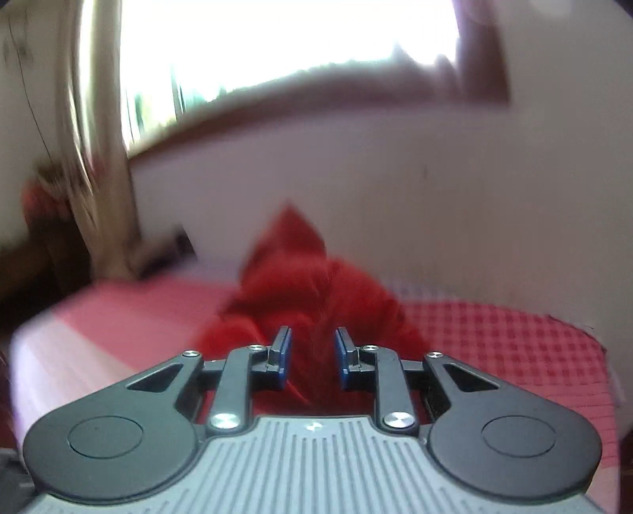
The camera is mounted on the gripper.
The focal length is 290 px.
- Is the surface at (557, 380) farther from the camera than the surface at (392, 394)?
- yes
- Please identify which of the surface at (561, 348) and the surface at (303, 126) is nearest the camera.
- The nearer one is the surface at (561, 348).
- What's the range from the camera to the surface at (450, 204)?
- Close to 399 mm.
